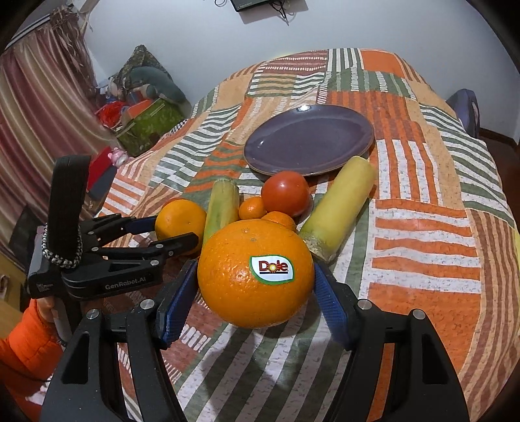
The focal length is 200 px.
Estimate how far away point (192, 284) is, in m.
0.100
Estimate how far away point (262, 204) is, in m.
0.210
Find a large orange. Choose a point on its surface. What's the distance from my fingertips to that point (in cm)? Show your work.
Where the fingertips would meet: at (255, 270), depth ≈ 12.9 cm
Large orange: at (255, 273), depth ≈ 8.6 cm
Ahead = object depth - fingertip depth = 8.6 - 12.9 = -4.3 cm
Right of the fingertips ≈ 0.0 cm
Down from the fingertips ≈ -1.1 cm
Distance = √(ahead² + right² + down²) = √((-4.3)² + 0.0² + (-1.1)²) = 4.4 cm
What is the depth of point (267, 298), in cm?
8.4
